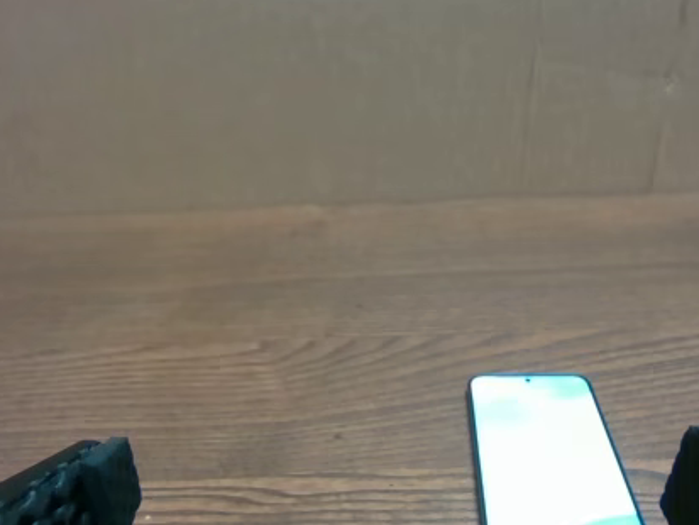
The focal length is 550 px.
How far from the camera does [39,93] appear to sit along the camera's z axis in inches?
23.33

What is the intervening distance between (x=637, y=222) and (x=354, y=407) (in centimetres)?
37.0

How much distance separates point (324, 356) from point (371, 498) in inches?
4.83

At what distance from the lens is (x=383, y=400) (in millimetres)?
345

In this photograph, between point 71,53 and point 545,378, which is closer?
point 545,378

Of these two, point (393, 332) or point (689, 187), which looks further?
point (689, 187)

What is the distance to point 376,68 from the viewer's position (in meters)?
0.563

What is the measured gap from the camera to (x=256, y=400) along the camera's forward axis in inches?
13.95

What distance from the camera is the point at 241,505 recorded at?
0.286 m

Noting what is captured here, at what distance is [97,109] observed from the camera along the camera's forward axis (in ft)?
1.957

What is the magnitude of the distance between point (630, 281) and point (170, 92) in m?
0.482

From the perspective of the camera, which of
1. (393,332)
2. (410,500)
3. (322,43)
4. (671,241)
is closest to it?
(410,500)

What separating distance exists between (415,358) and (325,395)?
0.069 metres

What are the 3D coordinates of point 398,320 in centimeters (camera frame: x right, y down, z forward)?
(3.8, 4.5, 42.0)

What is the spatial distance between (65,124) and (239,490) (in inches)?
18.81

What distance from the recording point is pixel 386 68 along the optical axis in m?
0.563

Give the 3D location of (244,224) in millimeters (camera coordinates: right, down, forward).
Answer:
(-111, -40, 594)

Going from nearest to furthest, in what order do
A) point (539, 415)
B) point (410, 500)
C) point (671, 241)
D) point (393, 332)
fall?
1. point (410, 500)
2. point (539, 415)
3. point (393, 332)
4. point (671, 241)

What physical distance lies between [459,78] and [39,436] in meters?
0.475

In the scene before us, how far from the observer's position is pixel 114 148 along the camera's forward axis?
2.015 feet

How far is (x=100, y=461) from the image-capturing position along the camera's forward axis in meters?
0.090

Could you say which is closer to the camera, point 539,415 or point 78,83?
point 539,415

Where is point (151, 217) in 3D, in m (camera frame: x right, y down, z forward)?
(-0.218, -0.049, 0.624)
